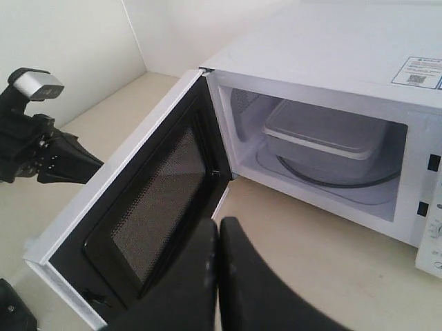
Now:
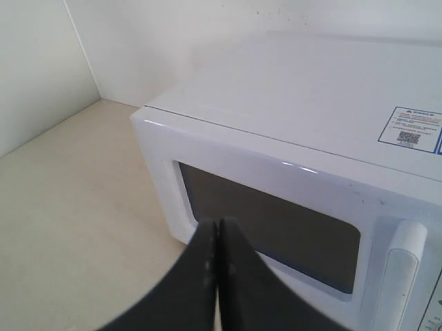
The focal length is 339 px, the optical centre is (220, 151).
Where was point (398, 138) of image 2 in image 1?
[407, 80]
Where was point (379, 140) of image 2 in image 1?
[392, 82]
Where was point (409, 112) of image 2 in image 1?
[420, 60]
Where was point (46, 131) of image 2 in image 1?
[103, 101]
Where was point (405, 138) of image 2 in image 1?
[413, 79]
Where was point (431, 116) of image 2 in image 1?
[438, 62]
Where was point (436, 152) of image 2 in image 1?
[437, 88]
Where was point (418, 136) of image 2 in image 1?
[425, 77]
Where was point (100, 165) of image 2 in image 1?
hidden
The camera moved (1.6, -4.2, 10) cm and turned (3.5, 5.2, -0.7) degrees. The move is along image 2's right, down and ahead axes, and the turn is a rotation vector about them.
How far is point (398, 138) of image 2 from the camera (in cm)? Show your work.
Match in image 1: (407, 80)
Lens distortion: small
Without the rotation = (407, 80) rotated by (-3.5, -5.2, 0.7) degrees = (368, 106)
Disparity in y = 106 - 138 = -32 px
Pixels from centre = 106 - 151 = -45 px
Depth = (focal length * move down - pixels from centre * move ahead) / disparity = (339 * (-4.2) - (-45) * 10) / (-32) = (-1423.8 - (-450)) / (-32) = -973.8 / (-32) = 30.4 cm
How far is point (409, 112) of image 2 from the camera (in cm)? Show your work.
Match in image 1: (420, 60)
Lens distortion: small
Without the rotation = (420, 60) rotated by (-3.5, -5.2, 0.7) degrees = (379, 88)
Disparity in x = 379 - 409 = -30 px
Pixels from centre = 379 - 220 = 159 px
Depth = (focal length * move right - pixels from centre * move ahead) / disparity = (339 * 1.6 - 159 * 10) / (-30) = (542.4 - 1590) / (-30) = -1047.6 / (-30) = 34.9 cm
